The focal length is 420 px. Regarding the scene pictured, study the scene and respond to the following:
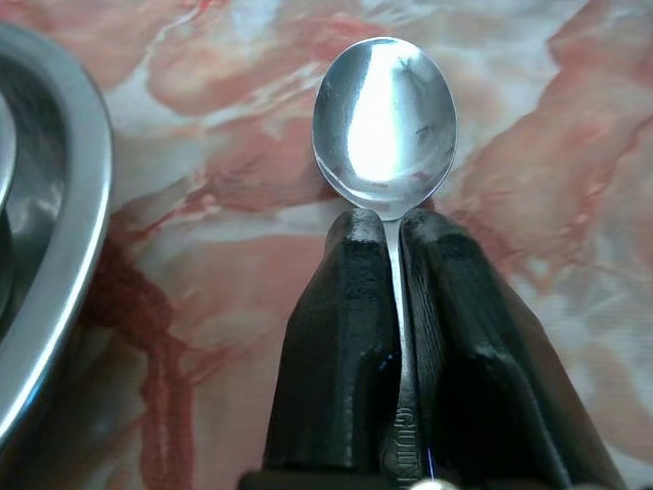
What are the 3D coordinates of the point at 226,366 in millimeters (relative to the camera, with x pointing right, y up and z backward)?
(-25, -30, -100)

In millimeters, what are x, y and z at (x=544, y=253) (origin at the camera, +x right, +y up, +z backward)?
(61, -2, -113)

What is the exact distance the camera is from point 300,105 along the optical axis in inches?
6.11

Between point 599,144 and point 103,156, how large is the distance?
0.151m

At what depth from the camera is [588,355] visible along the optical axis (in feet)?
0.317

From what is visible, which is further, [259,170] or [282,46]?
[282,46]

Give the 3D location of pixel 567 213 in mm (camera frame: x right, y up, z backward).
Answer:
(72, 9, -121)

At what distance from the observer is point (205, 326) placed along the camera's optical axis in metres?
0.106

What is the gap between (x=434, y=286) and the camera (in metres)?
0.068

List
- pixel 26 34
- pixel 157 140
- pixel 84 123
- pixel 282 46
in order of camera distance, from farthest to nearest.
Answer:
pixel 282 46 > pixel 157 140 > pixel 26 34 > pixel 84 123

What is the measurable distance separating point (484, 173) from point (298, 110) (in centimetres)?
7.1

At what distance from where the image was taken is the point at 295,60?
17.9cm

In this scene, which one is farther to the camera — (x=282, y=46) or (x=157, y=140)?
(x=282, y=46)

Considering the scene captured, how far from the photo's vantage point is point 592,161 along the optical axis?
0.133 metres

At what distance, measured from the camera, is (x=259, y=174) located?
0.442 feet

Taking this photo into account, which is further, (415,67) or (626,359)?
(415,67)

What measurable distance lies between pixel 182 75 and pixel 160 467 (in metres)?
0.154

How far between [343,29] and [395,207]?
11.6 cm

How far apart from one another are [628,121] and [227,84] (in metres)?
0.155

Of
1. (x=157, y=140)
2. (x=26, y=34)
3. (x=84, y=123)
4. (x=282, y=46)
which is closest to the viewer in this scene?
(x=84, y=123)

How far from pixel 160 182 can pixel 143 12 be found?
0.134 meters

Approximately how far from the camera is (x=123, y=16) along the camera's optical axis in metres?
0.213

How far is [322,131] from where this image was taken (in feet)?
0.439
